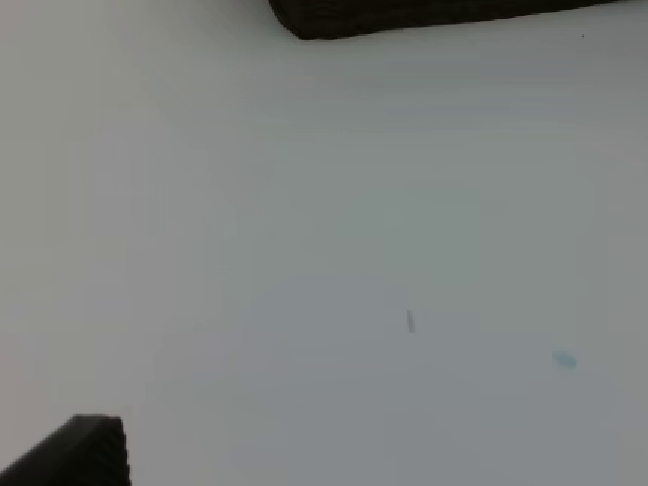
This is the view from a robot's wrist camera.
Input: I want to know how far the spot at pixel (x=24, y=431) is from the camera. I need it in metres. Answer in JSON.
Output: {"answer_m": 0.384}
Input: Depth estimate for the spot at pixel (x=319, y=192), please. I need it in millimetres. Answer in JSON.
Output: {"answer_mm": 453}
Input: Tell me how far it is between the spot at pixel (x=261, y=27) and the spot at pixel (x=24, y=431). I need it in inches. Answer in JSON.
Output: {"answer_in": 10.3}
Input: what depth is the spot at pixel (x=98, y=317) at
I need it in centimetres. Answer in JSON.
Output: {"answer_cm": 41.5}
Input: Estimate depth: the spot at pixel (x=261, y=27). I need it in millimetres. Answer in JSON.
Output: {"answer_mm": 528}
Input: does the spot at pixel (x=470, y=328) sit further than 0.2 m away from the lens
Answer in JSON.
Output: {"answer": true}
